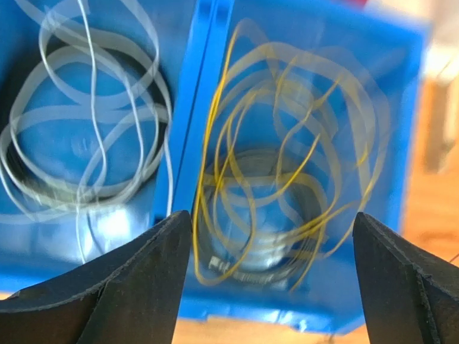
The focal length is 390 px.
For alignment with the blue bin located at <314, 23>, the direction of travel is right.
Projected onto the approach axis, the distance from the fingertips to the blue bin located at <314, 23> comes to 7.3 inches.
